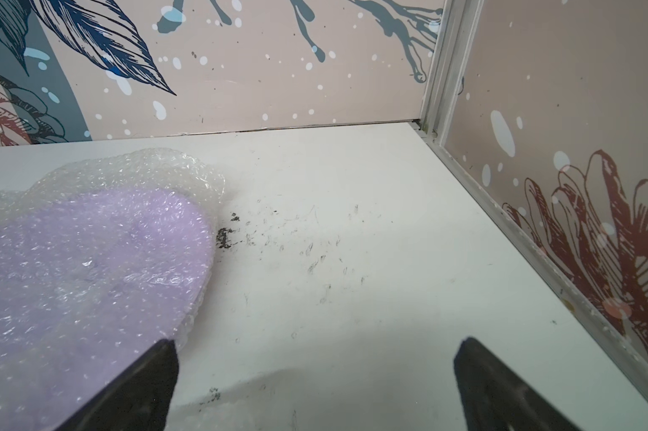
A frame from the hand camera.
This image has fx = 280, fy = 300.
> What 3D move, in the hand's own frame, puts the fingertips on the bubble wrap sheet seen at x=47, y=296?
Left: 18.7cm / down: 6.0cm / forward: 8.1cm.
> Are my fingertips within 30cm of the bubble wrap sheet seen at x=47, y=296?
Yep.
